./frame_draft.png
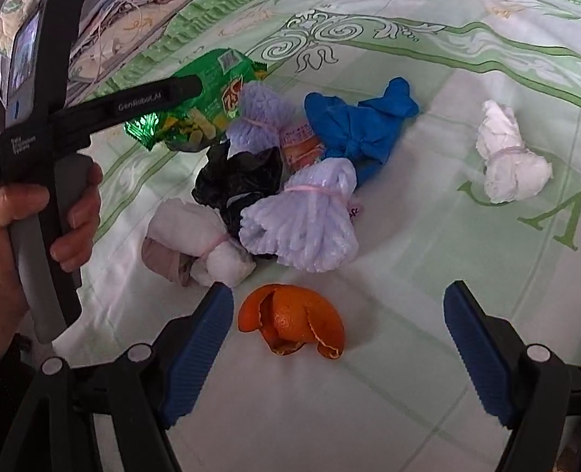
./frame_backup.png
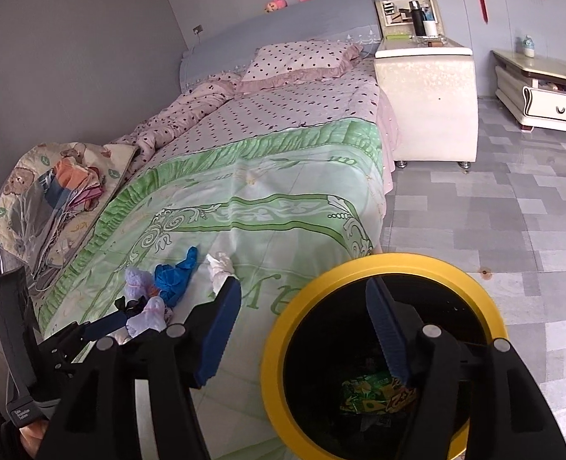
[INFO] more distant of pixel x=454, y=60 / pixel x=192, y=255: Pixel x=454, y=60
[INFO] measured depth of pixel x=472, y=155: 37.8 inches
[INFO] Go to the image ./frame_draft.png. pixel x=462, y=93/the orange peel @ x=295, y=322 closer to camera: The orange peel @ x=295, y=322
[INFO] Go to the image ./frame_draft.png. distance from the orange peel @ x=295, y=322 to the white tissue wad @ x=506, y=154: 6.9 inches
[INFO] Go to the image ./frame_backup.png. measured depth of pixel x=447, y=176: 41.0 inches
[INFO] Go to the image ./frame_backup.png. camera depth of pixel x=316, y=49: 52.2 inches
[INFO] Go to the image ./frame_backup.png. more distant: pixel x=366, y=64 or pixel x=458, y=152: Pixel x=366, y=64
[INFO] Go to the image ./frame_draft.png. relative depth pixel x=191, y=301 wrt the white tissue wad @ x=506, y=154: 3.1 inches
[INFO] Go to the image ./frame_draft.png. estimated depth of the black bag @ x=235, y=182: 10.7 inches
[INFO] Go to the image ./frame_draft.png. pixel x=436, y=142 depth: 9.9 inches
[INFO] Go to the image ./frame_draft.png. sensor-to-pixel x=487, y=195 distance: 8.0 inches
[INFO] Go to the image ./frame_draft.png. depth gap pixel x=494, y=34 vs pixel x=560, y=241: 4.6 inches
